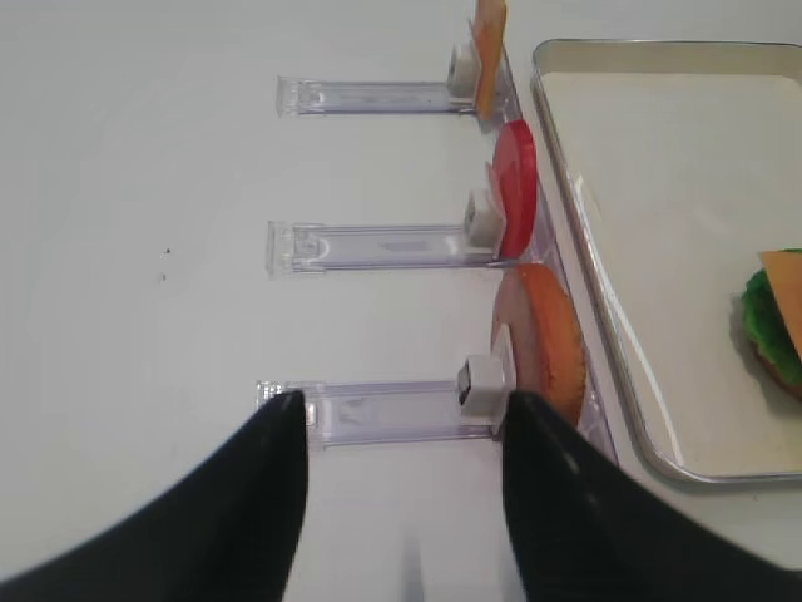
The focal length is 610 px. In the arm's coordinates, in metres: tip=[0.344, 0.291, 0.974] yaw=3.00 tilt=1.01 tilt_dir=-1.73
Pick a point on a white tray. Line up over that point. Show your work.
White tray: pixel (674, 137)
Spot straight below the gripper: (395, 597)
Error right in the image ≈ 0.217 m
Error up in the image ≈ 0.314 m
Image right, in the arm's axes = (cos(yaw), sin(yaw)) = (cos(3.00), sin(3.00)) = (-0.990, 0.141)
Image up, in the arm's axes = (-sin(yaw), cos(yaw)) = (-0.141, -0.990)
Move = error right * image right + error up * image up = 0.217 * (-0.990, 0.141) + 0.314 * (-0.141, -0.990) = (-0.259, -0.280) m
New position = tip + move = (0.344, 0.291) + (-0.259, -0.280) = (0.085, 0.011) m
Distance to move = sqrt((-0.259)^2 + (-0.280)^2) = 0.381 m
Lined up already (within 0.02 m)? 0.381 >= 0.02, so no
